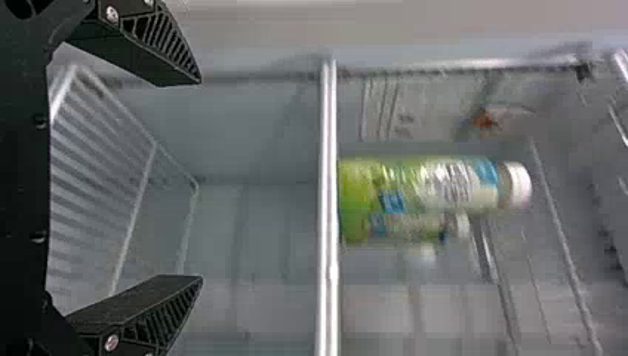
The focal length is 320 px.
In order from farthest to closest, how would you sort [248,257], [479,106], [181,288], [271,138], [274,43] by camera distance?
[248,257] → [271,138] → [479,106] → [274,43] → [181,288]

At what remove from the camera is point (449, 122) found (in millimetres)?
454

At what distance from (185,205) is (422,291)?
0.467 metres

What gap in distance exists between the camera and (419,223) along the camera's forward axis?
0.422 metres

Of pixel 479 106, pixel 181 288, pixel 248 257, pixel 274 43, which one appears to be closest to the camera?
pixel 181 288

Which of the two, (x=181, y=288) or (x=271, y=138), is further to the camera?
(x=271, y=138)

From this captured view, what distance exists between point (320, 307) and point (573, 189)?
1.782 feet

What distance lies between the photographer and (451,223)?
1.412 feet

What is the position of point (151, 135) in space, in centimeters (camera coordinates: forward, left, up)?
(48.9, 25.5, 6.2)

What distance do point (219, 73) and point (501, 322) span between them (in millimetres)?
556

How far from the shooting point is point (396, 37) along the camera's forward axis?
326 millimetres

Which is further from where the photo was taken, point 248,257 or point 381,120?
point 248,257

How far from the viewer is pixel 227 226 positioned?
0.633 m

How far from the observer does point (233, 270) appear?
1.960 ft

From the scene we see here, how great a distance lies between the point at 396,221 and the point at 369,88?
6.85 inches

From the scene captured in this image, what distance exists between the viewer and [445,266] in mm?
572

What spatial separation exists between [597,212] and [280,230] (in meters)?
0.552

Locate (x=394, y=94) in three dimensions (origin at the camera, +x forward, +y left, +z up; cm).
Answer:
(40.3, -9.5, 10.3)

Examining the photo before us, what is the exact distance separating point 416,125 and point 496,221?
25.6 cm

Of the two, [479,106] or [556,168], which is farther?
[556,168]

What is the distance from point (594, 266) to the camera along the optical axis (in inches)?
20.80

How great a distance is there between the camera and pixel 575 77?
0.366 m

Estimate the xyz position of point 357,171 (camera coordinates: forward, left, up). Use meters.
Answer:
(0.295, -0.035, 0.005)
